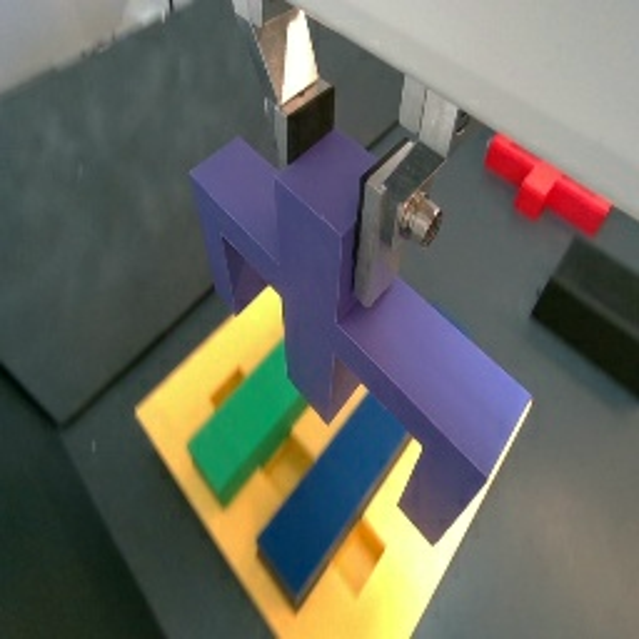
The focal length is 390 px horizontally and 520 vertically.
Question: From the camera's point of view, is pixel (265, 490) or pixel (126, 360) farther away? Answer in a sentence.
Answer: Pixel (126, 360) is further away.

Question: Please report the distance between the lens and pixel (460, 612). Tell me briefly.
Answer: 29.6 cm from the camera.

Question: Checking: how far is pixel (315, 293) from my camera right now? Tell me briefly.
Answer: 14.8 cm, roughly.

